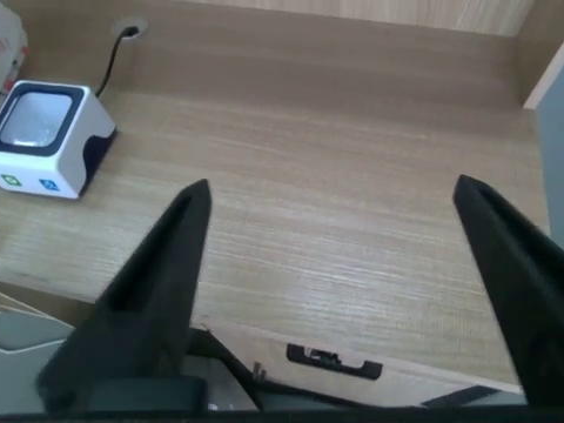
Operator: In this picture, how far from the camera is the spot at 316,266?
1: 38.4 cm
2: 59.0 cm
3: 25.0 cm
4: 90.5 cm
Robot: 1
Operator: For the spot at 340,94 and the spot at 291,319, which is farther from the camera?
1: the spot at 340,94
2: the spot at 291,319
Robot: 1
Operator: how far away is the spot at 511,180 from the camera in this shot
1: 21.6 cm
2: 41.8 cm
Robot: 2
Operator: For my depth test, please say which of the spot at 28,331 and the spot at 126,61 is the farther object.
1: the spot at 28,331
2: the spot at 126,61
Robot: 1
Operator: Next, the distance between the spot at 291,319 and the spot at 511,180.
1: 17.8 cm
2: 29.1 cm
3: 78.1 cm
4: 47.7 cm
Robot: 2
